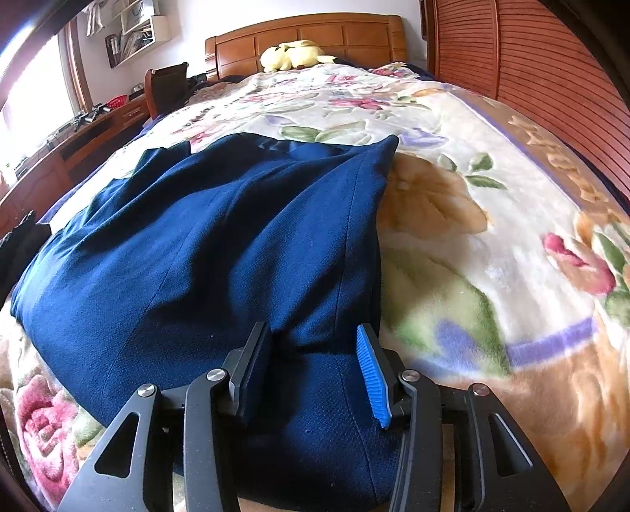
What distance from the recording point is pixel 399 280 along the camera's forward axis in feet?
0.436

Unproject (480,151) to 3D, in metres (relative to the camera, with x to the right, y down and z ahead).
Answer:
(0.226, -0.156, 0.245)

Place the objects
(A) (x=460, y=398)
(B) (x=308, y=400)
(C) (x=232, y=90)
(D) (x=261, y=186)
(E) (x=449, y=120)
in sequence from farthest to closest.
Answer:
(C) (x=232, y=90) > (E) (x=449, y=120) > (D) (x=261, y=186) > (B) (x=308, y=400) > (A) (x=460, y=398)

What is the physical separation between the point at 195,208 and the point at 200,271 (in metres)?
0.060

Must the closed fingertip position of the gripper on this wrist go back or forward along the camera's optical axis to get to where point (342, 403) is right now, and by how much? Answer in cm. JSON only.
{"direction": "back", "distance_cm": 4.1}

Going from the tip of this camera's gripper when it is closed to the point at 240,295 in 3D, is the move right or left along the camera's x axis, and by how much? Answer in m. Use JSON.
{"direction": "left", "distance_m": 0.041}

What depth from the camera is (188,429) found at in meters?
0.045

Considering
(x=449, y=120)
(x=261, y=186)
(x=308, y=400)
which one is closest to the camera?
(x=308, y=400)

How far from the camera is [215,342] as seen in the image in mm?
110

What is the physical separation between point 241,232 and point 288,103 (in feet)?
1.768

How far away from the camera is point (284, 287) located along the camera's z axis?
119 millimetres

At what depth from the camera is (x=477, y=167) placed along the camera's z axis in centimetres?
22.6

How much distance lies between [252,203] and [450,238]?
0.140m

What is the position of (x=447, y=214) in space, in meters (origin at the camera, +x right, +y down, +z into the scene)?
(0.106, -0.040, 0.170)

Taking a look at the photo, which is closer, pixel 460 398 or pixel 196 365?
pixel 460 398

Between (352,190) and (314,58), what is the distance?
57.27 inches

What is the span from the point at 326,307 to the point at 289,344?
25 millimetres

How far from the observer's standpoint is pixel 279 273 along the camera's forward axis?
0.406ft

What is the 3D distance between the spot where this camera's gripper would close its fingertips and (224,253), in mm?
70

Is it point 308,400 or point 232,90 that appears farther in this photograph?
point 232,90

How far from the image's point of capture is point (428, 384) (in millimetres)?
66

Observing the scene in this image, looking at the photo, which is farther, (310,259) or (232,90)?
(232,90)

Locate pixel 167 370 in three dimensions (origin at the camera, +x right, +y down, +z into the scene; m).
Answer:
(-0.075, 0.053, 0.095)

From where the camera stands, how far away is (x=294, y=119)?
415 mm

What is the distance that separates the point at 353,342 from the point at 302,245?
0.056 metres

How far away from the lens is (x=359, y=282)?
0.114 meters

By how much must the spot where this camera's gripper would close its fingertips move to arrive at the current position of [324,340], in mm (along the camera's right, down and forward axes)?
(3, -2, -22)
